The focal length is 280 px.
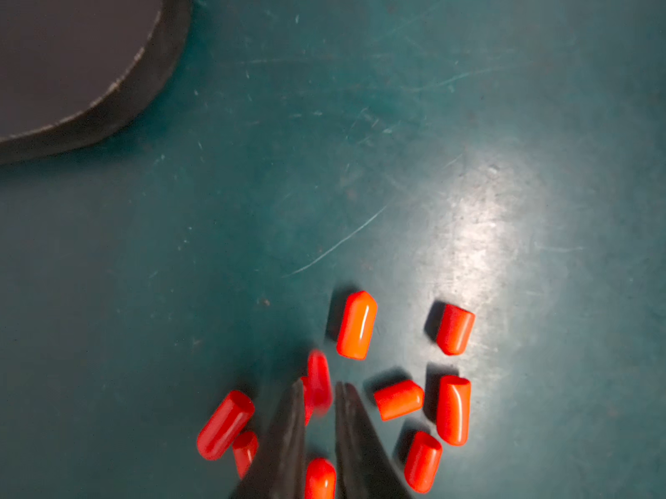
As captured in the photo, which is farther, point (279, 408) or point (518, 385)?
point (518, 385)

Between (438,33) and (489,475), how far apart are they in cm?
17.7

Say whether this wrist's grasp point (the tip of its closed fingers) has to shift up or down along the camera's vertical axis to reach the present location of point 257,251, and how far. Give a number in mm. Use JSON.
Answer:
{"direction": "up", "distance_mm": 48}

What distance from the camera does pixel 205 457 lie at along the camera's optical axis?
106mm

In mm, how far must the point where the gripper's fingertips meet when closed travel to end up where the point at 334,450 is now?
37

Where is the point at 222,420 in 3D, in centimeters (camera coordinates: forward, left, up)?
(10.6, 4.2, -6.1)

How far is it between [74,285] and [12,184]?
4.1 centimetres

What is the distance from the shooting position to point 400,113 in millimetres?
113

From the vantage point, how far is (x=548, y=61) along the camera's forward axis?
0.389ft

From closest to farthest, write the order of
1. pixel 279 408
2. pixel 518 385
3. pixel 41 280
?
pixel 279 408, pixel 41 280, pixel 518 385

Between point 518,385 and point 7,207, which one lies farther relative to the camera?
point 518,385

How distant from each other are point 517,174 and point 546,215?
21 mm

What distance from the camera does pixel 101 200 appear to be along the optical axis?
0.103 meters

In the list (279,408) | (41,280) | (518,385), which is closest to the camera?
(279,408)

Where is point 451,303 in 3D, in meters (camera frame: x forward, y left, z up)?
(0.120, -0.049, -0.021)

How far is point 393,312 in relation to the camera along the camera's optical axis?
0.118 m

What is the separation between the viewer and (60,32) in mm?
81

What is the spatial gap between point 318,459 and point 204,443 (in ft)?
0.152

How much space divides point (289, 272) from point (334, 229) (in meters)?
0.024

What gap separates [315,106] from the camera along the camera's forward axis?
0.359ft

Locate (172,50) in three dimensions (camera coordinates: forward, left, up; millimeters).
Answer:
(89, 53, 62)

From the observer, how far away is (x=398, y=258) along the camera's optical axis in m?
0.116

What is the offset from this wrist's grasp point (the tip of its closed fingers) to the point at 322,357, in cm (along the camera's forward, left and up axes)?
(1.7, 0.1, 0.8)

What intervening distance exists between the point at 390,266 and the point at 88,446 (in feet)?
0.451

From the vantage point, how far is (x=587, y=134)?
0.122 meters

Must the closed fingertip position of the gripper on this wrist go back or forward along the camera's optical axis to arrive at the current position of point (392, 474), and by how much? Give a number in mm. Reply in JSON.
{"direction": "back", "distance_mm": 36}

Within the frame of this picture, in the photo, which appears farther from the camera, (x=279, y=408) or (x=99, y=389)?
(x=99, y=389)
